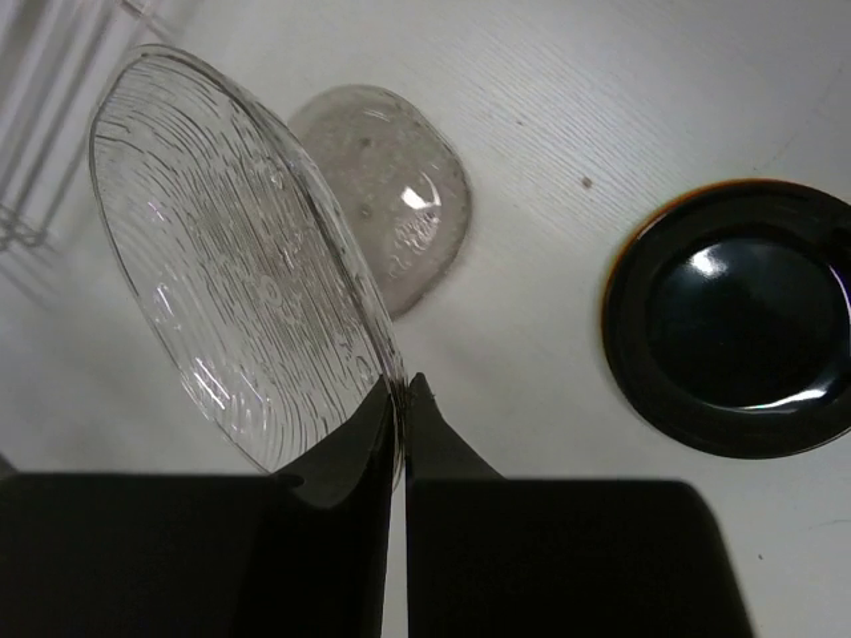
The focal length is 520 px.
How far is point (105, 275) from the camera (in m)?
0.411
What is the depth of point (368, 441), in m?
0.094
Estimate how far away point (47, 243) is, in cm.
42.0
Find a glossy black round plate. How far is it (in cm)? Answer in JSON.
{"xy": [728, 318], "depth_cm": 29.0}
